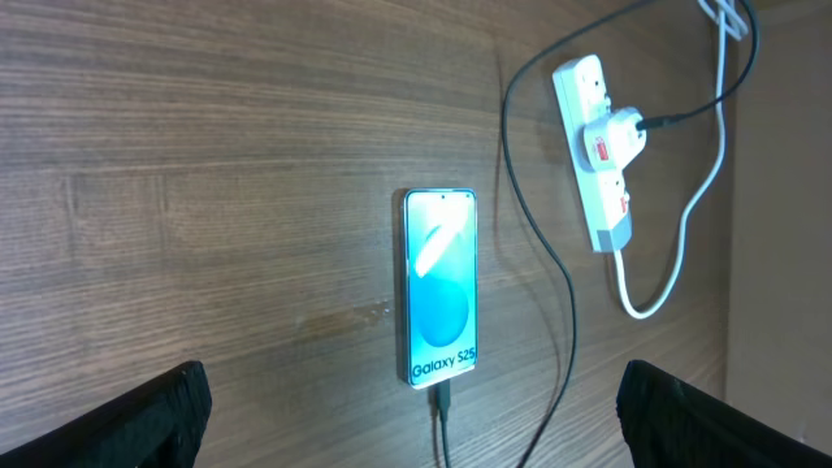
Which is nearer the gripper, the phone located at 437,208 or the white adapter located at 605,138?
phone
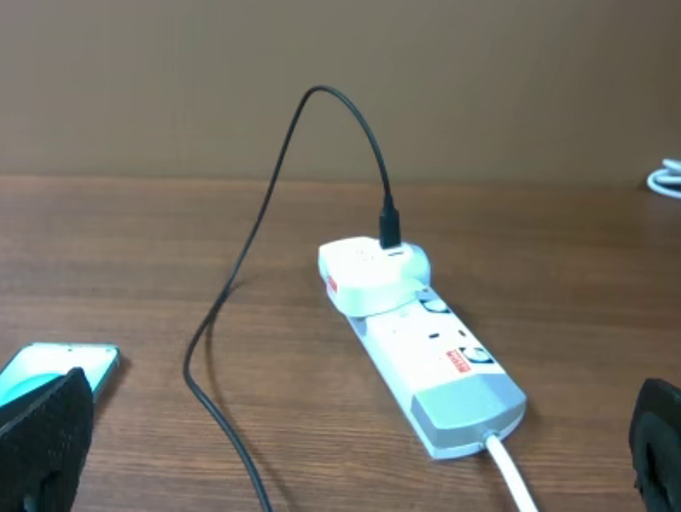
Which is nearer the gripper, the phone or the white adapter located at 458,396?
white adapter
